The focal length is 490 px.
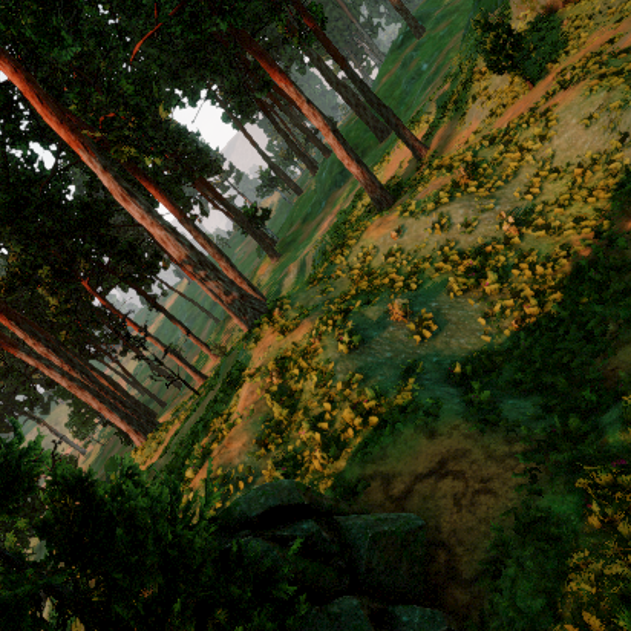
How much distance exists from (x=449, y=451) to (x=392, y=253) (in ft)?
27.5

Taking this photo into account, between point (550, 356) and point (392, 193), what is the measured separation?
57.8 ft

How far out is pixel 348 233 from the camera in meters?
18.4

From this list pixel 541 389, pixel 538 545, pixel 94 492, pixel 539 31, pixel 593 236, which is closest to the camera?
pixel 94 492

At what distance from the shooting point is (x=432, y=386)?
36.6ft

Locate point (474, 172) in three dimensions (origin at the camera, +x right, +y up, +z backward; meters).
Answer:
(5.36, 4.83, -16.43)

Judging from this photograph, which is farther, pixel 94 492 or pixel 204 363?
pixel 204 363

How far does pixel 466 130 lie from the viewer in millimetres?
23736

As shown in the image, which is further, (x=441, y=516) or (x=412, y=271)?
(x=412, y=271)

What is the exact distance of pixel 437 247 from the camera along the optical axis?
1525 centimetres

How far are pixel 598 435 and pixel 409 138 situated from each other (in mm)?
21952

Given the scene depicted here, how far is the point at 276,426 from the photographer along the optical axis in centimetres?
1259

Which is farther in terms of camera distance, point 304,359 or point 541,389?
point 304,359

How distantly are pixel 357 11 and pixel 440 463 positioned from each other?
8720 centimetres

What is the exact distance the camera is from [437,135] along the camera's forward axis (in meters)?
26.6

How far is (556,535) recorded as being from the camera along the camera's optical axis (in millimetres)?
6622

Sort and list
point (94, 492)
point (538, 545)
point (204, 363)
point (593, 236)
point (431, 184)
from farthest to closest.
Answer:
1. point (204, 363)
2. point (431, 184)
3. point (593, 236)
4. point (538, 545)
5. point (94, 492)

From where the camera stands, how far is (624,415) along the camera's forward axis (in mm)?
6736

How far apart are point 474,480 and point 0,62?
16.8m

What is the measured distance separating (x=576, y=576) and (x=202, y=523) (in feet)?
15.5

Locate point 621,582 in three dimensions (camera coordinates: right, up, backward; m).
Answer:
(3.55, -3.10, -5.69)

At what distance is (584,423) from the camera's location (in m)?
7.70

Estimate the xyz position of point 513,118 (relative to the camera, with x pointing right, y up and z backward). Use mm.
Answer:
(7768, 7689, -19011)
